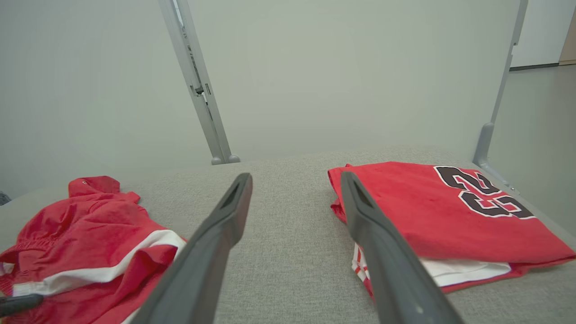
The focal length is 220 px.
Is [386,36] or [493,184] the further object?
[386,36]

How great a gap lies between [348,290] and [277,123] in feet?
2.053

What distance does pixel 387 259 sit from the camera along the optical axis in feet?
0.218

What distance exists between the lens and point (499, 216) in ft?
0.727

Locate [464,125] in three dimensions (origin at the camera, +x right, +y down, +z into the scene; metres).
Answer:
(0.627, -0.123, 0.770)

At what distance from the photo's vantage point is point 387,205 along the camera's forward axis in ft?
0.785

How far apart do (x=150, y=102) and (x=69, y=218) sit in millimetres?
557

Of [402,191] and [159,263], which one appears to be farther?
[402,191]

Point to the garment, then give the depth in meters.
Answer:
(90, 233), 0.239 meters

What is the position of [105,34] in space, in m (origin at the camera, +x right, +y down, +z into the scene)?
(-0.559, -0.385, 0.652)

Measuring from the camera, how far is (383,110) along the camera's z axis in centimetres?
74.8

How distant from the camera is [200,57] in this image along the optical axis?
678mm

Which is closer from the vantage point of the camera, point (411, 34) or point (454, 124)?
point (411, 34)

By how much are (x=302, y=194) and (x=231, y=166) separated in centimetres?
19.9

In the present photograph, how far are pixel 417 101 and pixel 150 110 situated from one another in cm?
90.7

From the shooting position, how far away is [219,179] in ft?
1.381

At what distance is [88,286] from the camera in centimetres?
20.1

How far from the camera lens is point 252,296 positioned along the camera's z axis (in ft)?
0.701
